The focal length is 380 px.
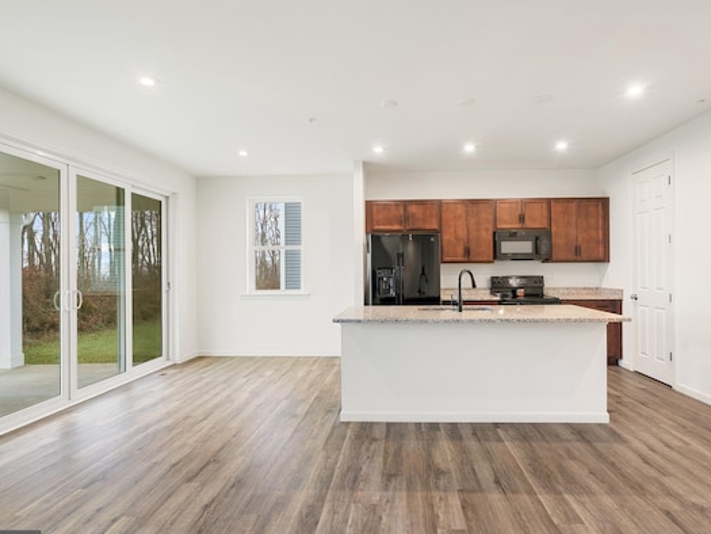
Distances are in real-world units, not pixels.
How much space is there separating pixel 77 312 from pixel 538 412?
434 cm

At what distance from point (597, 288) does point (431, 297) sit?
244 centimetres

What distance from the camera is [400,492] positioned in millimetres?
2091

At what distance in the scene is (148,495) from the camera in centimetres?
219

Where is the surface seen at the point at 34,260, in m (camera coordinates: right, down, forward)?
(-2.78, -0.05, 3.54)

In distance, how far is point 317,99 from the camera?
3.20 m

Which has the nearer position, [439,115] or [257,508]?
[257,508]

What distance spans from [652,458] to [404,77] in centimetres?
307

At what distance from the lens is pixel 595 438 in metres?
2.66

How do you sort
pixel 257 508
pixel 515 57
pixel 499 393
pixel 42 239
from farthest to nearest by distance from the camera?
pixel 42 239 → pixel 499 393 → pixel 515 57 → pixel 257 508

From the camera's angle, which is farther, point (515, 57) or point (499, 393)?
point (499, 393)

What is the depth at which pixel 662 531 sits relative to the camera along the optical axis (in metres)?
1.68

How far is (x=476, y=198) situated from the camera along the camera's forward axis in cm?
535

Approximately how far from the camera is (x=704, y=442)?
8.26 ft

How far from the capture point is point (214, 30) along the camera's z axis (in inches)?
90.8

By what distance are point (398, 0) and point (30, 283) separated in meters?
3.69

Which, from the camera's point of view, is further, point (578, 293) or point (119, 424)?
point (578, 293)

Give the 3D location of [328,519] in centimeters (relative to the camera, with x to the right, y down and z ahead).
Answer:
(-13, 125, 190)

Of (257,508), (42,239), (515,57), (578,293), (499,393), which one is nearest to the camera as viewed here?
(257,508)

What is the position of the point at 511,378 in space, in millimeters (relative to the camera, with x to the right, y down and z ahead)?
(1280, 914, 3049)

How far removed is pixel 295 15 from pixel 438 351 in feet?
8.21

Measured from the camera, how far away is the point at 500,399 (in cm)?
306

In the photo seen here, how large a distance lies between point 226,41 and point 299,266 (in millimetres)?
3629
